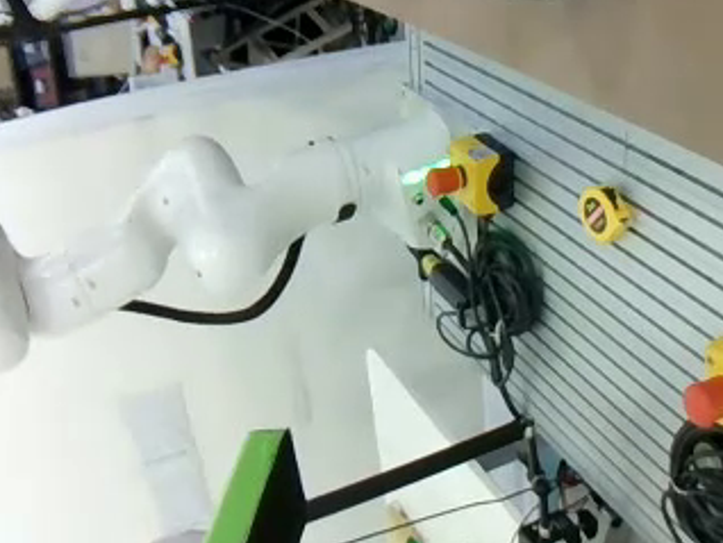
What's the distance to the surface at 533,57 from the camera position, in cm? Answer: The depth is 65.6 cm.
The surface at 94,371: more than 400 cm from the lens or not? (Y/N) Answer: N
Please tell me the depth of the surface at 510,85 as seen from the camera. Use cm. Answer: Depth: 96.8 cm.
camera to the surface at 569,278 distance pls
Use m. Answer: Its depth is about 0.965 m.
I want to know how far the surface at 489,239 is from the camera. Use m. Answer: I'd say 1.091 m.
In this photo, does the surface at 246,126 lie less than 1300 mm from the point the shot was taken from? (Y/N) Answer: N
